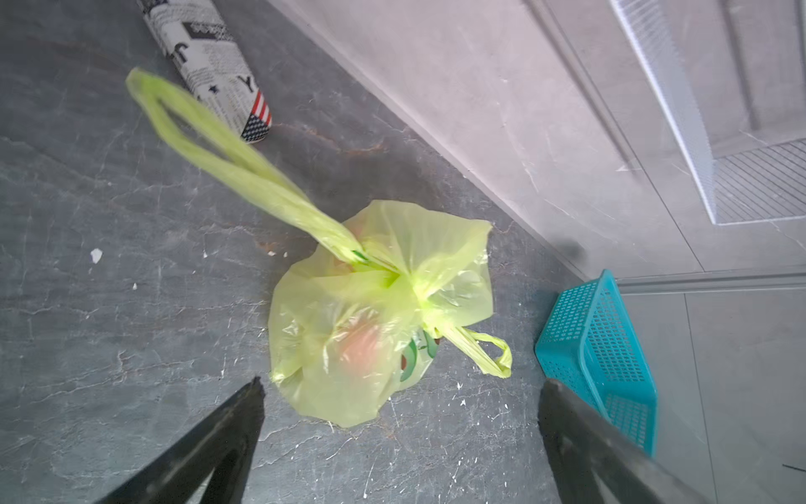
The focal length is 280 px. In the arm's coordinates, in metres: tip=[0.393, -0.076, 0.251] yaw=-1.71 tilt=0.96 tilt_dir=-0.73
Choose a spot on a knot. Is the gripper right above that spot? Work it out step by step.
Knot: at (405, 284)
Where the gripper would land: (252, 355)
Gap right in the picture ≈ 0.088 m
Gap up in the picture ≈ 0.057 m
Picture right, in the arm's axes = (cos(yaw), sin(yaw)) = (cos(-1.71), sin(-1.71)) = (-0.139, -0.990)
Picture up, in the arm's axes = (-sin(yaw), cos(yaw)) = (0.990, -0.139)
Move = gap right × picture right + gap up × picture up = 0.088 × (-0.139, -0.990) + 0.057 × (0.990, -0.139) = (0.044, -0.095) m
Target = tip + move = (0.393, -0.076) + (0.044, -0.095) = (0.437, -0.171) m
Length of the move = √(0.044² + (-0.095)²) = 0.105 m
Lined up (within 0.02 m)? 0.105 ≥ 0.02, so no
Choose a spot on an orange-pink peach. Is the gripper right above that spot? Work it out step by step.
Orange-pink peach: at (361, 348)
Where the gripper would land: (252, 355)
Gap right in the picture ≈ 0.054 m
Gap up in the picture ≈ 0.009 m
Picture right, in the arm's axes = (cos(yaw), sin(yaw)) = (cos(-1.71), sin(-1.71)) = (-0.139, -0.990)
Picture up, in the arm's axes = (-sin(yaw), cos(yaw)) = (0.990, -0.139)
Move = gap right × picture right + gap up × picture up = 0.054 × (-0.139, -0.990) + 0.009 × (0.990, -0.139) = (0.001, -0.055) m
Target = tip + move = (0.393, -0.076) + (0.001, -0.055) = (0.394, -0.131) m
Length of the move = √(0.001² + (-0.055)²) = 0.055 m
Lined up (within 0.02 m)? 0.055 ≥ 0.02, so no
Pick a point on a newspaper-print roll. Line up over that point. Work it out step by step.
Newspaper-print roll: at (208, 56)
Where the gripper would land: (252, 355)
Gap right in the picture ≈ -0.079 m
Gap up in the picture ≈ 0.252 m
Picture right, in the arm's axes = (cos(yaw), sin(yaw)) = (cos(-1.71), sin(-1.71)) = (-0.139, -0.990)
Picture up, in the arm's axes = (-sin(yaw), cos(yaw)) = (0.990, -0.139)
Move = gap right × picture right + gap up × picture up = -0.079 × (-0.139, -0.990) + 0.252 × (0.990, -0.139) = (0.260, 0.043) m
Target = tip + move = (0.393, -0.076) + (0.260, 0.043) = (0.653, -0.033) m
Length of the move = √(0.260² + 0.043²) = 0.264 m
Lined up before the move (within 0.02 m)? 0.264 ≥ 0.02, so no
